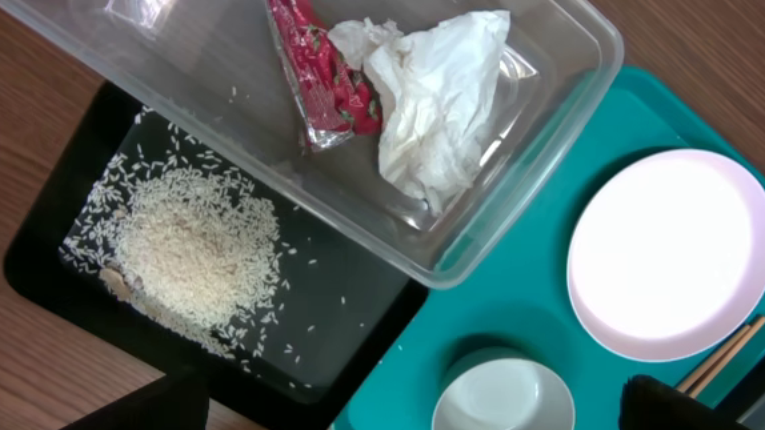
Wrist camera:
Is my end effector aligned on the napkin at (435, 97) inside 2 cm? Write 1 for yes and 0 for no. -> 0
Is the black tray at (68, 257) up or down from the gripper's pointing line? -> To aim directly at the black tray at (68, 257), the end effector must shift, in its own frame, down.
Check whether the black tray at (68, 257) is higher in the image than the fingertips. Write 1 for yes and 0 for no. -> 1.
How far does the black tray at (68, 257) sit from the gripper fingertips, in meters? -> The straight-line distance between the gripper tips and the black tray at (68, 257) is 0.379 m.
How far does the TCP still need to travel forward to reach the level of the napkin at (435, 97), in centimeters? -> Looking down the gripper's axis, the fingertips are behind the napkin at (435, 97) by 23.8 cm.
